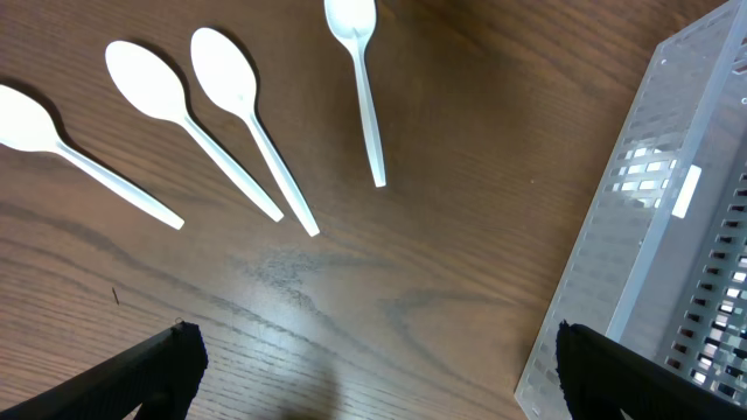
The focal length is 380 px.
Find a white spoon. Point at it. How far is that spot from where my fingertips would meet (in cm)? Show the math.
Where the fingertips would meet: at (372, 344), depth ~ 9.5 cm
White spoon: at (224, 70), depth ~ 27.6 cm
Forward = object depth - fingertip depth = 27.6 - 9.5 = 18.1 cm
Right of the fingertips ~ -11.0 cm
Down from the fingertips ~ -13.6 cm
Distance = sqrt(forward**2 + right**2 + down**2) = sqrt(18.1**2 + (-11.0)**2 + (-13.6)**2) = 25.2 cm
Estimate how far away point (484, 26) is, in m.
0.299
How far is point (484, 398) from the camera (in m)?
0.309
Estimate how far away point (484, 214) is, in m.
0.304
